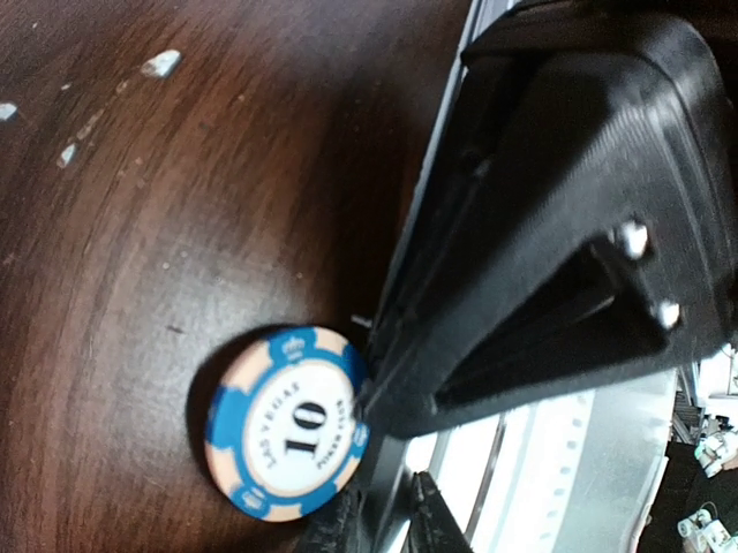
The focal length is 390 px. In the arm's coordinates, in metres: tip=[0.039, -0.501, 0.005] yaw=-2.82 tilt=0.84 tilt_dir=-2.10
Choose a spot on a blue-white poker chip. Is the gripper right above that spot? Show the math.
Blue-white poker chip: pixel (285, 442)
Going straight down, the gripper lands at: (383, 488)
Gap right in the picture ~ -0.032 m
Gap up in the picture ~ 0.021 m
Picture right, in the arm's axes = (cos(yaw), sin(yaw)) = (cos(-2.82), sin(-2.82)) = (-0.949, -0.316)
Picture up, in the arm's axes = (-sin(yaw), cos(yaw)) = (0.316, -0.949)
Move = gap right * picture right + gap up * picture up = -0.032 * (-0.949, -0.316) + 0.021 * (0.316, -0.949) = (0.037, -0.010) m
New position = tip + move = (0.039, -0.501) + (0.037, -0.010) = (0.076, -0.511) m
Distance to move = sqrt(0.037**2 + (-0.010)**2) = 0.038 m
Lined up (within 0.02 m)? 0.038 >= 0.02, so no
